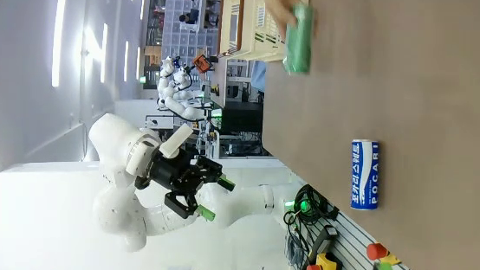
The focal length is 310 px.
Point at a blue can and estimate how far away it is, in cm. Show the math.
Position in the image: (365, 175)
Edges: (365, 140), (365, 209)
Size in pixels = 209 − 140 = 69 px
Real size ≈ 13.0 cm
Distance from the camera = focal length × real size ÷ size in pixels = 310 × 13.0 ÷ 69 = 58.4 cm
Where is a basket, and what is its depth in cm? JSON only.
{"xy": [252, 22], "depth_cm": 78.8}
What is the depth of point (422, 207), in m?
0.471
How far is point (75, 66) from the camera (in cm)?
336.0
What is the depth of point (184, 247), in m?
2.017
